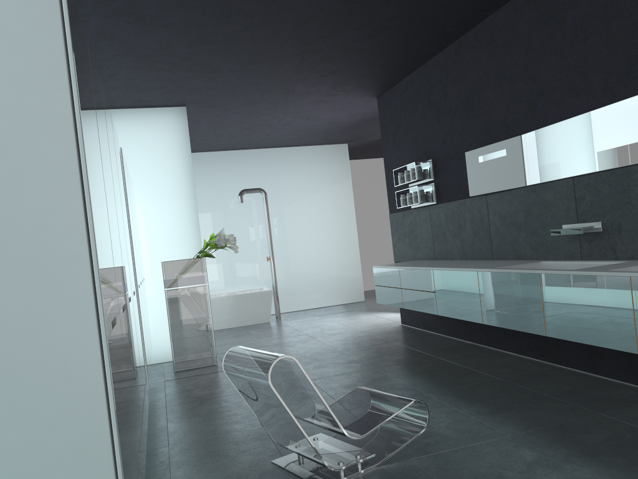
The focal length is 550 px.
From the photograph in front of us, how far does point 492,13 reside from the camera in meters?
6.01

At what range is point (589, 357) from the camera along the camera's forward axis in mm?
5210

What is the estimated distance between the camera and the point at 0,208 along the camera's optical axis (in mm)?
1817

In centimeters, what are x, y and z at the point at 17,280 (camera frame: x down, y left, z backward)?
(10, 100, -183)

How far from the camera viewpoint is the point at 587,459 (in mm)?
3420

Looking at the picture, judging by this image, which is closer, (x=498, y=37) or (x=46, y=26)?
(x=46, y=26)

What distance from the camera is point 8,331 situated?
1.82 m

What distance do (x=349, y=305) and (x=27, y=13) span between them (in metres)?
11.1

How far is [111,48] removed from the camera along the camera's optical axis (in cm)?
581

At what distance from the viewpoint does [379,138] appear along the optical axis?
1302 cm

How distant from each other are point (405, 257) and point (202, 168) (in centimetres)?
554

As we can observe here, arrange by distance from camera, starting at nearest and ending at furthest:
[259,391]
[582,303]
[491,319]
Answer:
[259,391] → [582,303] → [491,319]

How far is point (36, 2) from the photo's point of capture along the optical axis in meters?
1.86

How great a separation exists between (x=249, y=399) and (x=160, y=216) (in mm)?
5080

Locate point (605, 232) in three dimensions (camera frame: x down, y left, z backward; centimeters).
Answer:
(-16, -251, -484)

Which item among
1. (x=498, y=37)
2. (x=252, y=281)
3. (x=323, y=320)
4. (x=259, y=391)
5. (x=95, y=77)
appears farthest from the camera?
(x=252, y=281)

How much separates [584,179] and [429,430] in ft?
8.75

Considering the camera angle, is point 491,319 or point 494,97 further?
point 494,97

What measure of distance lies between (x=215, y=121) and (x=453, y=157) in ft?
14.3

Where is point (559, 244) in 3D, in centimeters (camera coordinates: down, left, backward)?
(-7, -235, -541)

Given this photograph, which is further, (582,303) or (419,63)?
(419,63)

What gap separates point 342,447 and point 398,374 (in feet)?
7.46

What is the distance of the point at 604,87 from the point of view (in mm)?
4694
